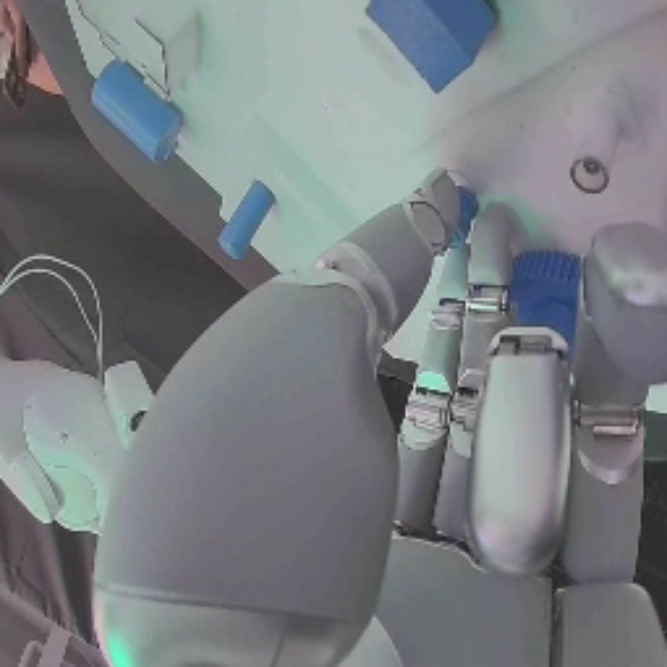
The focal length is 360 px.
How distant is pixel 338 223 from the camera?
0.20m

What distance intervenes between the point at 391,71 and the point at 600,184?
0.217 ft

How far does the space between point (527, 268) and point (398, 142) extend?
5.9 cm

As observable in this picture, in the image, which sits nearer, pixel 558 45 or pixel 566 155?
pixel 558 45

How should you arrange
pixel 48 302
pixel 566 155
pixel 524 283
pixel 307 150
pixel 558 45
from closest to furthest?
1. pixel 558 45
2. pixel 566 155
3. pixel 524 283
4. pixel 307 150
5. pixel 48 302

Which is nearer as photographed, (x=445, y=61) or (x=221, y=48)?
(x=445, y=61)

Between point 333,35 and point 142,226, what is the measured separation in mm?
1030

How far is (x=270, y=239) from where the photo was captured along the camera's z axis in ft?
0.91

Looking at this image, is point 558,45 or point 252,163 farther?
point 252,163

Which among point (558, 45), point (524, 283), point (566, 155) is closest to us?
point (558, 45)

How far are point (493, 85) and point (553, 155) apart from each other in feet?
0.09

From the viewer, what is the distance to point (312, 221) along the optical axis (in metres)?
0.21

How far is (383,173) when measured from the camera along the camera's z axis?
0.14 meters

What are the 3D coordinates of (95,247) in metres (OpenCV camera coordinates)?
(-0.751, -0.213, 0.969)

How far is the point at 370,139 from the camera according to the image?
13.1 cm

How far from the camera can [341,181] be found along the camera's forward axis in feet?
0.56

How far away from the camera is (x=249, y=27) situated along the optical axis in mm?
118

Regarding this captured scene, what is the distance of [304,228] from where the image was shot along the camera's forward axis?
0.22 m

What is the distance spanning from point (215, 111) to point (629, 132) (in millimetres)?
206

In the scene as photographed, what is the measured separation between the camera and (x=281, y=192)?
20.3cm

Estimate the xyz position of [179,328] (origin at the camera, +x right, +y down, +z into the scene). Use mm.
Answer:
(-486, -13, 1063)

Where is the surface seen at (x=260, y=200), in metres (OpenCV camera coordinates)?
(-0.044, -0.063, 0.202)
